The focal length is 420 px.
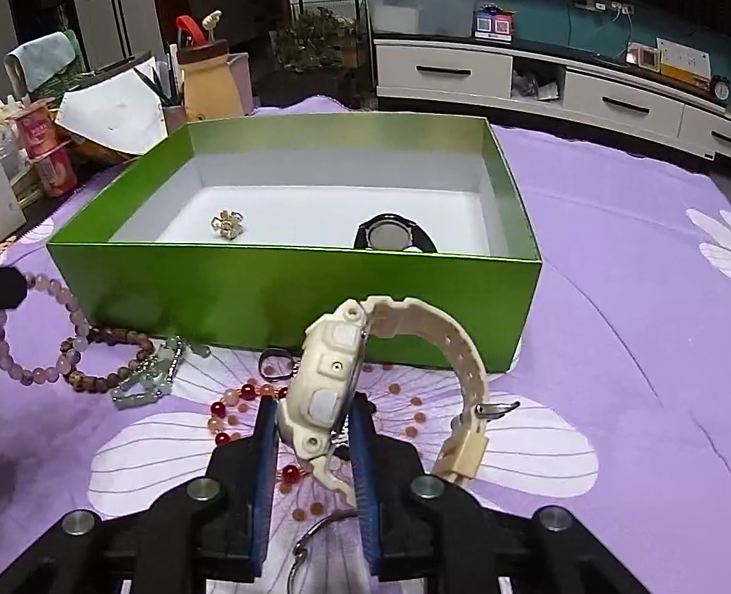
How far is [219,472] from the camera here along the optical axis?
0.278 feet

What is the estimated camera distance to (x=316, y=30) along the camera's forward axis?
1683mm

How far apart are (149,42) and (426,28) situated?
1.758 m

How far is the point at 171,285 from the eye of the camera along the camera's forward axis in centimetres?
20.7

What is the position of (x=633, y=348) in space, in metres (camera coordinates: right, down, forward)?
(0.171, 0.031, 0.227)

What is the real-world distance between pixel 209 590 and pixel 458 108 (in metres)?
1.917

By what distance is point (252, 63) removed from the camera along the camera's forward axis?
309.9 cm

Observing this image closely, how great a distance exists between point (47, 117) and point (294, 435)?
533 mm

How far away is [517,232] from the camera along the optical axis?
0.212 m

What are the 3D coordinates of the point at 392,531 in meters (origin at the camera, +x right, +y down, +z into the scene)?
(0.006, 0.044, 0.071)

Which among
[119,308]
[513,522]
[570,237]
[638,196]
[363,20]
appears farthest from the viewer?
[363,20]

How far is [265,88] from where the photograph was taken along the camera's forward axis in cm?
169.1

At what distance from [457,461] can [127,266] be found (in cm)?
18.9

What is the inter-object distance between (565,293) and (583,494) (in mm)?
143

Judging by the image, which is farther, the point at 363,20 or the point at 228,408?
the point at 363,20

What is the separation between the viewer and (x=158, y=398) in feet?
0.686

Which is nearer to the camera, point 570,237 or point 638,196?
point 570,237

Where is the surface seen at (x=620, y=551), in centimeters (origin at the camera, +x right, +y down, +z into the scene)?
(11.9, 11.1, 13.8)

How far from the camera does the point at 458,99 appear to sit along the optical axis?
168.2cm

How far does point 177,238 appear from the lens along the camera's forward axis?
1.068 ft

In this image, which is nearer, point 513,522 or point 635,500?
point 513,522

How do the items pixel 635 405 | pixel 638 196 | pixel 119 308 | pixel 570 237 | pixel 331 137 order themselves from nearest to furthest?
pixel 635 405 < pixel 119 308 < pixel 570 237 < pixel 331 137 < pixel 638 196

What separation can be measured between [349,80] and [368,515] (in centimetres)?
194.6
